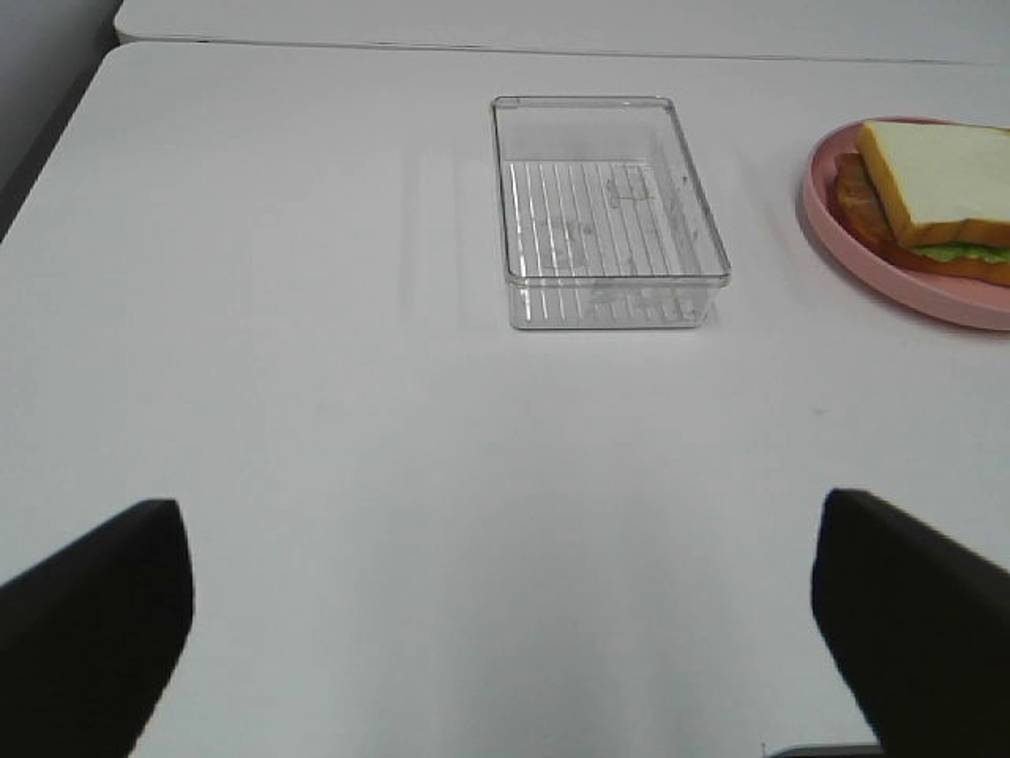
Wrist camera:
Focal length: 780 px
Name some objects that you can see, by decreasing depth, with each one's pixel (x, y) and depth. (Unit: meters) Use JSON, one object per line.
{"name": "clear plastic basket", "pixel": [606, 220], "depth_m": 0.550}
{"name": "sandwich", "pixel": [925, 198], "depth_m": 0.516}
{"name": "pink plate", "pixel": [957, 300], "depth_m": 0.479}

